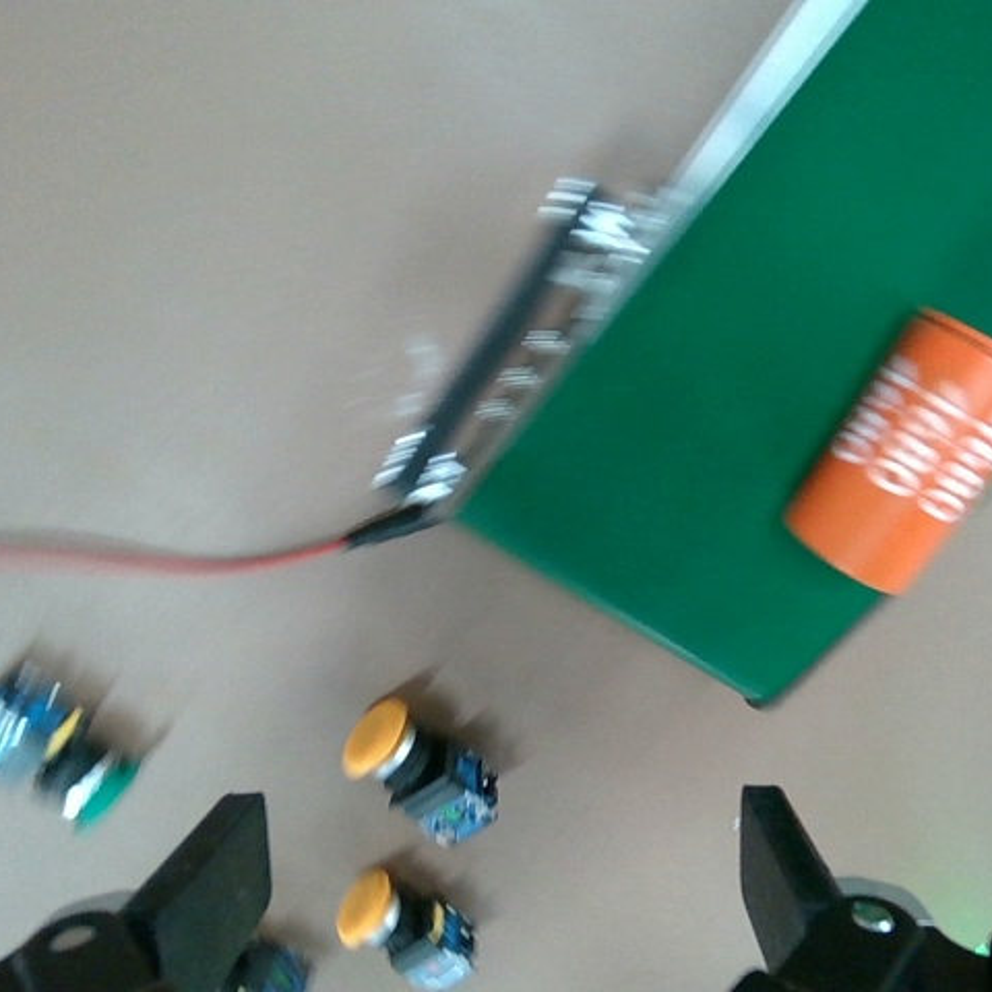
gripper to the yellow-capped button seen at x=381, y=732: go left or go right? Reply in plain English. For the yellow-capped button seen at x=381, y=732, it's left.
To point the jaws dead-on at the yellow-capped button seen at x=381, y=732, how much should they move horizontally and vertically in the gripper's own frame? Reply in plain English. Go 76 millimetres left and 66 millimetres down.
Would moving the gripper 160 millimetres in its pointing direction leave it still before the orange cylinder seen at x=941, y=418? no
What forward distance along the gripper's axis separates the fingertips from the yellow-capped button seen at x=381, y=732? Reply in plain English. 214 millimetres ahead.
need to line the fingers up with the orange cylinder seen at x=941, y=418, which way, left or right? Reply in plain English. For the orange cylinder seen at x=941, y=418, it's right.
